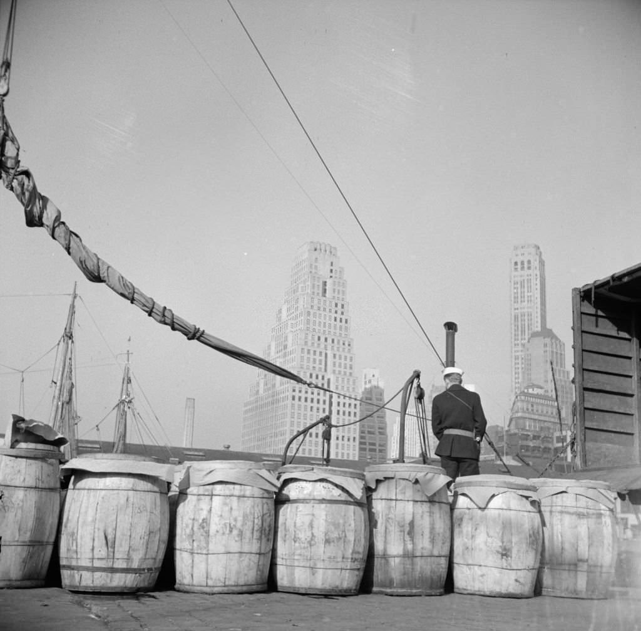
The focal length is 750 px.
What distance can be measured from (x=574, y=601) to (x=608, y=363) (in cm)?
575

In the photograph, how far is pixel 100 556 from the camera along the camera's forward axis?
199 inches

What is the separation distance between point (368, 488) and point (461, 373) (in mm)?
2408

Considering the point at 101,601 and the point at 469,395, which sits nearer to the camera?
the point at 101,601

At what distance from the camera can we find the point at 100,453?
5453mm

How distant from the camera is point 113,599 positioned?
481 centimetres

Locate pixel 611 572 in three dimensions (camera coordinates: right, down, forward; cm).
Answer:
(234, 206, 605)

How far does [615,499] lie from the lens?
20.9ft

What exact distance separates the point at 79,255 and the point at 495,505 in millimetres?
4663

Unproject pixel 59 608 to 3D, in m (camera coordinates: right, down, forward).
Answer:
(-1.47, 1.66, 4.26)

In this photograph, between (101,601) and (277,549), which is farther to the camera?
(277,549)

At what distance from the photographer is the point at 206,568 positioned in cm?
527

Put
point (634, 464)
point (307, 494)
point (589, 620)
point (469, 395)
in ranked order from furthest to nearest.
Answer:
1. point (634, 464)
2. point (469, 395)
3. point (307, 494)
4. point (589, 620)

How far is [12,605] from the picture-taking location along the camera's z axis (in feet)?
14.0

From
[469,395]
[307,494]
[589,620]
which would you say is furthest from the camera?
[469,395]

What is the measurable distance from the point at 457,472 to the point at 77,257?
4336 mm

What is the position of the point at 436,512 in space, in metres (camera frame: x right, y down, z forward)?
(0.91, 1.54, 5.89)

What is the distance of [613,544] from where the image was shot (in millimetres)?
6102

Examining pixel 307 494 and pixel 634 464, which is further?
pixel 634 464

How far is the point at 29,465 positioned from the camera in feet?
17.3

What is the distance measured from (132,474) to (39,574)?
3.09ft

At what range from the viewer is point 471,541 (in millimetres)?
5938

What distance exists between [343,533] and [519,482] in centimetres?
159
